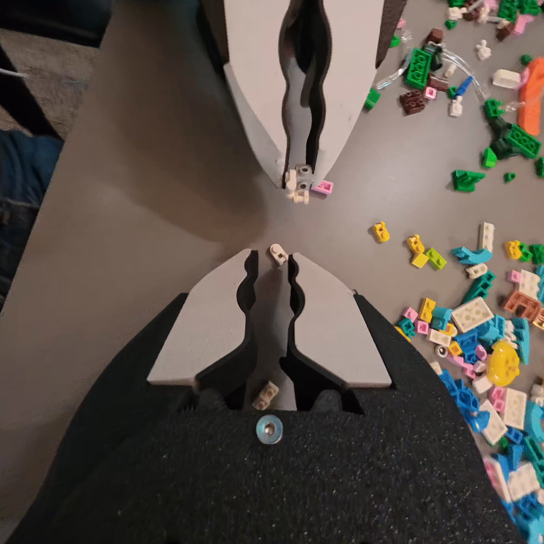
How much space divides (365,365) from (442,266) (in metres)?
0.146

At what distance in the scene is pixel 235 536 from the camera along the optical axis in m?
0.037

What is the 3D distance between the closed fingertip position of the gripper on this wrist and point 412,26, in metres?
0.243

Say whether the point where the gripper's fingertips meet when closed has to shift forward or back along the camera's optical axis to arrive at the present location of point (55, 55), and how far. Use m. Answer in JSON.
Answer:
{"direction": "forward", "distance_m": 0.710}

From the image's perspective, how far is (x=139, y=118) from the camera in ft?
0.497

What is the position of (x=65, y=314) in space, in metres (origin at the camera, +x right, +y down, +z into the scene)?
(-0.118, 0.024, 0.131)

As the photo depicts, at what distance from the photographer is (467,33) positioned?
207 millimetres

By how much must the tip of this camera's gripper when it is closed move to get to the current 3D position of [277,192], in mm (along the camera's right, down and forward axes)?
(3, -46, 17)

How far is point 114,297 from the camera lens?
5.35 inches

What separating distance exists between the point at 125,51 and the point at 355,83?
0.530 ft

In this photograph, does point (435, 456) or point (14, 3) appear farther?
point (14, 3)

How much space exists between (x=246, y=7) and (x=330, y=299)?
0.118m

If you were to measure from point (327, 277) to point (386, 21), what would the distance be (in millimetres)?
109

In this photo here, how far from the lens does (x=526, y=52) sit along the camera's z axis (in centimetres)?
21.6

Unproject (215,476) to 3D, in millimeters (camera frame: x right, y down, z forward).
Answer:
(-11, 38, 43)

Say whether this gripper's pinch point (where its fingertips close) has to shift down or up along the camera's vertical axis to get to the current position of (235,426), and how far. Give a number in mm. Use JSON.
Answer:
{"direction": "down", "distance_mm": 44}

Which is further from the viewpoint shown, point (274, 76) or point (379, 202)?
point (379, 202)

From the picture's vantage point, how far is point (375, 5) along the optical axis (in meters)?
0.092

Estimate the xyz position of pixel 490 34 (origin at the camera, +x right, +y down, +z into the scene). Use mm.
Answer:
(202, -220, 211)

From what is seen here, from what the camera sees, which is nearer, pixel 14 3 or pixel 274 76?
pixel 274 76

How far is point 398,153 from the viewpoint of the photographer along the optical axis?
180 mm

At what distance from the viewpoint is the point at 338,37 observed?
0.310 ft

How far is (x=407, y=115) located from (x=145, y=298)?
0.790 feet

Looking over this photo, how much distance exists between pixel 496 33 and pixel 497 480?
371mm

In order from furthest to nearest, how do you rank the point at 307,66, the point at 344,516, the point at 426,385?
1. the point at 307,66
2. the point at 426,385
3. the point at 344,516

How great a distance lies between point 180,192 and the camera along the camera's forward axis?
150 millimetres

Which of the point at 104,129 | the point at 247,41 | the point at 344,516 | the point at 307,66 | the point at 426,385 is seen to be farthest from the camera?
the point at 104,129
